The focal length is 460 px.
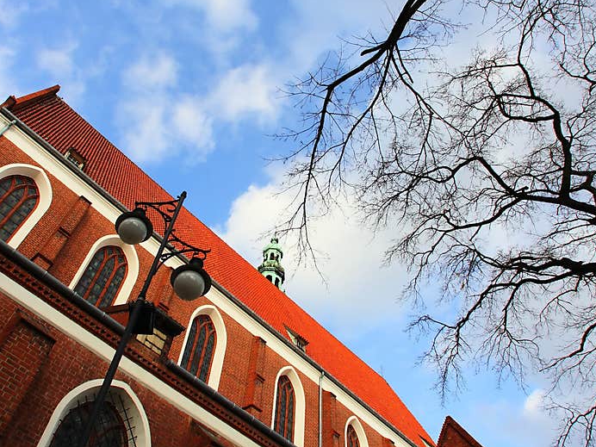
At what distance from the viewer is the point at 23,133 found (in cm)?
1167

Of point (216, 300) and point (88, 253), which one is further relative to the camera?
point (216, 300)

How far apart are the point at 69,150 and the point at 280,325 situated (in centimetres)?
1017

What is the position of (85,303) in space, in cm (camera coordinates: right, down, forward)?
(-414, 157, 884)

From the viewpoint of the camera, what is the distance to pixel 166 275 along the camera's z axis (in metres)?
13.4

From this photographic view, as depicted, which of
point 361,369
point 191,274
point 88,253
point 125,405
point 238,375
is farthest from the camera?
point 361,369

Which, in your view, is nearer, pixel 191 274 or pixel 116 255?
pixel 191 274

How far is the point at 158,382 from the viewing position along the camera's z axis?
9.64m

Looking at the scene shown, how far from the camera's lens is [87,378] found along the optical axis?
8.46 m

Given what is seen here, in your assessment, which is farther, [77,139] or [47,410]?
[77,139]

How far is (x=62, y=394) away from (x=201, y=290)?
450 centimetres

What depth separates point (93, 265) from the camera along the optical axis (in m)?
11.9

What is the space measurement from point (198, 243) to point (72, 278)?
7330 mm

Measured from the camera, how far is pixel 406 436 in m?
21.0

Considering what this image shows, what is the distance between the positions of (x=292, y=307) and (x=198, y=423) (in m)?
13.5

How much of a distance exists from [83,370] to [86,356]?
0.90 feet

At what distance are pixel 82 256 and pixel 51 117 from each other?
6460mm

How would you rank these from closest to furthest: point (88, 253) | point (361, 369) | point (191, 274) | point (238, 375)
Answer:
point (191, 274), point (88, 253), point (238, 375), point (361, 369)

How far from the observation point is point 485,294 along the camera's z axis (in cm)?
781

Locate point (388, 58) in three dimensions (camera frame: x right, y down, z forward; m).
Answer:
(0.93, -1.69, 4.85)

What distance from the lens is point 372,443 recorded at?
1829 centimetres

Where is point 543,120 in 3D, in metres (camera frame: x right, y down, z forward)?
(3.84, -1.61, 7.45)

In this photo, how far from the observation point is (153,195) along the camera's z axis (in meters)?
17.8
